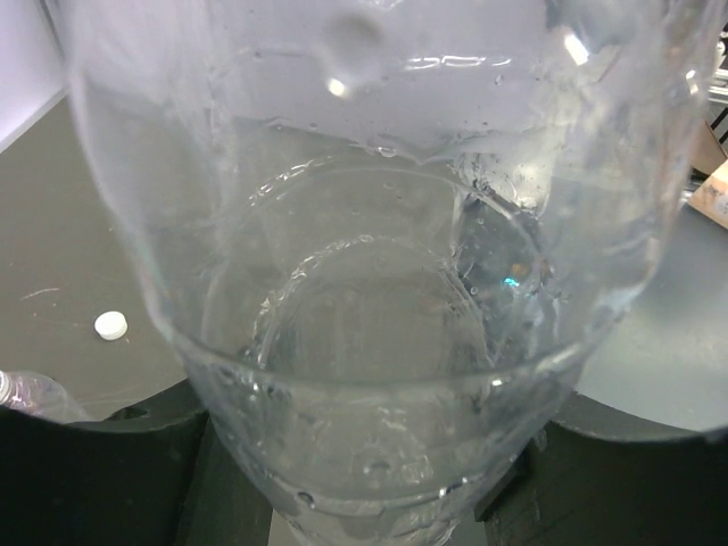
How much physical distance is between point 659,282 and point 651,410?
0.227 meters

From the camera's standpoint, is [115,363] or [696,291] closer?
[115,363]

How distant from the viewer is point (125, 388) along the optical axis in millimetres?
476

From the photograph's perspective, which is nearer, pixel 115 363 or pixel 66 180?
pixel 115 363

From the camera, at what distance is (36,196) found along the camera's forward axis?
0.631m

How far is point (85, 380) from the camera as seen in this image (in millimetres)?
475

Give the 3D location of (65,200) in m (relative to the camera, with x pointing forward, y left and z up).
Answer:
(0.633, 0.439, 0.105)

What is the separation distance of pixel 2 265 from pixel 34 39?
0.437 m

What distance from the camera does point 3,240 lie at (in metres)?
0.576

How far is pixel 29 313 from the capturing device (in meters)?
0.514

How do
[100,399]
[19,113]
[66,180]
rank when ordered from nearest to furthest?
[100,399]
[66,180]
[19,113]

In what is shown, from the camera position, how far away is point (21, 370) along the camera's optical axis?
47.2cm

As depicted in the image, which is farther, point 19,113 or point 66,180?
point 19,113

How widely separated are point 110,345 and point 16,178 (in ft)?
1.146

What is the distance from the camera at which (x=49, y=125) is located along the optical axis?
2.414 feet

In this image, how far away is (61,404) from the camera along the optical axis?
45.6 cm

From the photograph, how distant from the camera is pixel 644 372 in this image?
57.0 cm

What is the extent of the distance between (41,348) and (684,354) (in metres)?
0.800

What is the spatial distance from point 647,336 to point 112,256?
73.2cm

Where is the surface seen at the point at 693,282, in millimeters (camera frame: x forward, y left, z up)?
(683, -503, -14)

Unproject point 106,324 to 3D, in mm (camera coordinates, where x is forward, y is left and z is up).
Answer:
(506, 303, -59)

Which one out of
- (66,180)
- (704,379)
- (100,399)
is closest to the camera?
(100,399)

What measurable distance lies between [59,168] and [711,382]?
97.3 centimetres
